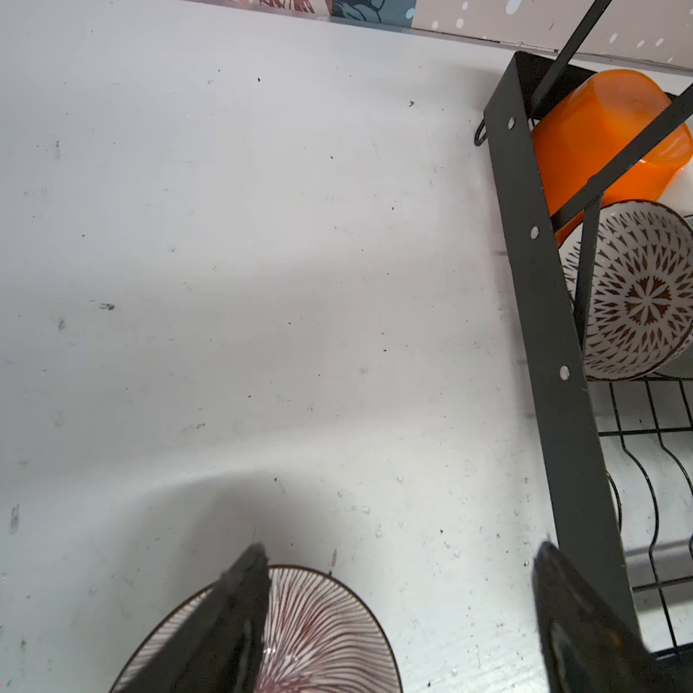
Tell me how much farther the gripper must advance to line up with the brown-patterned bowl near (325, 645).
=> about 5.0cm
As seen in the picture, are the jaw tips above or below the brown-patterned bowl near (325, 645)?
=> above
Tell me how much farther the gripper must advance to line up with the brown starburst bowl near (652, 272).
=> about 19.6cm
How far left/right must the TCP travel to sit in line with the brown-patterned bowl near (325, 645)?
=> left 3.5cm
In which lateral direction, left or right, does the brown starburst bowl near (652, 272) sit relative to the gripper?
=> right
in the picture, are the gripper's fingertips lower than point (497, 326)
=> yes
